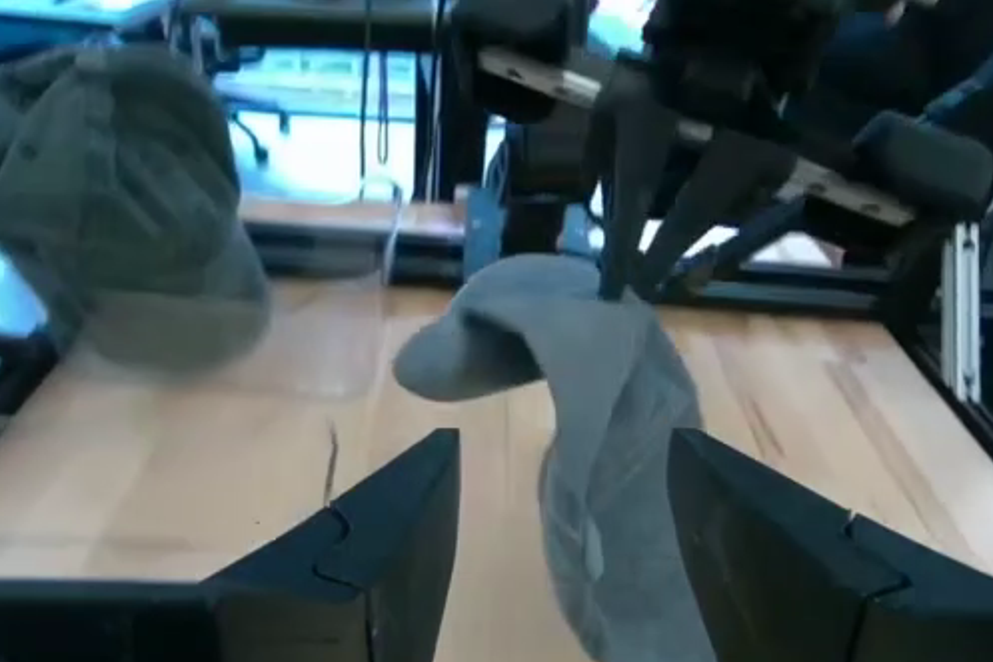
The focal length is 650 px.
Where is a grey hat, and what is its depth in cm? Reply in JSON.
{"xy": [90, 181], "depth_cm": 36.5}
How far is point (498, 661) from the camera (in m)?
0.338
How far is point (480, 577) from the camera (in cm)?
37.7
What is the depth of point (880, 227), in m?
0.243
